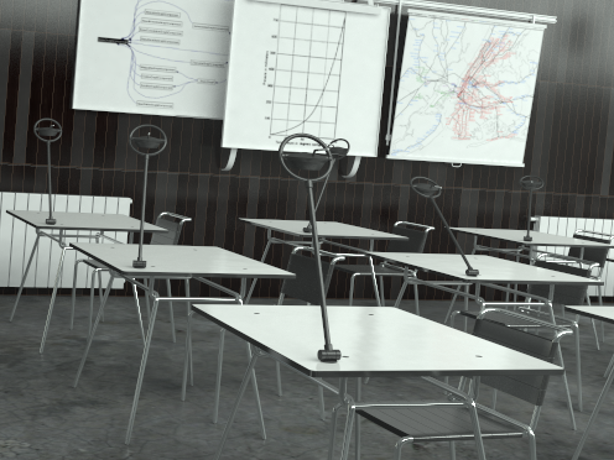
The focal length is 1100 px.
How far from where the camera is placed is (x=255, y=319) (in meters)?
3.17

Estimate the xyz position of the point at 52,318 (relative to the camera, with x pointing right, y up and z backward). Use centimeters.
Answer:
(-152, -53, -649)

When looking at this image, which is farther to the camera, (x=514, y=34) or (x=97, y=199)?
(x=514, y=34)

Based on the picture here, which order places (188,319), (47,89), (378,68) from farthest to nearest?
1. (378,68)
2. (47,89)
3. (188,319)

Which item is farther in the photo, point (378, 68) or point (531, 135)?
point (531, 135)

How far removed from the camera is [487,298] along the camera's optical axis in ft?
28.9

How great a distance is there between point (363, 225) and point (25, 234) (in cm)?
253

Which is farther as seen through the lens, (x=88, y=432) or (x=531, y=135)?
(x=531, y=135)

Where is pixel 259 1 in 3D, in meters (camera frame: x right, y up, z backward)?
(-0.33, 1.57, -7.46)

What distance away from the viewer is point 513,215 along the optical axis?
8.80 metres

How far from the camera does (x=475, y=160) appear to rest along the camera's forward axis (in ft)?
27.9

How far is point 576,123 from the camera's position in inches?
352

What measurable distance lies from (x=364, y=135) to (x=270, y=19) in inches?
42.9

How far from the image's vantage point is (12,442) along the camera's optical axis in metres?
3.98

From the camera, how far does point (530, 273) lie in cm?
496

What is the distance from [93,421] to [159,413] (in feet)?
1.02

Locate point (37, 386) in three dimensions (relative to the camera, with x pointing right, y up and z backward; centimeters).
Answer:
(-120, -70, -483)

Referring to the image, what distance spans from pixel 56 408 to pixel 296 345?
1.99 m

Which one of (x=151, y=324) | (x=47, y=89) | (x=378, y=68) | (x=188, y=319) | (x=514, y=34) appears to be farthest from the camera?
(x=514, y=34)

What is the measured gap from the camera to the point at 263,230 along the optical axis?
7.91 metres

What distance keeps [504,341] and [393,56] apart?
5110 mm

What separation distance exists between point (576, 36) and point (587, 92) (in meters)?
0.46

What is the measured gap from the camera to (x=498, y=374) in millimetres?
2744
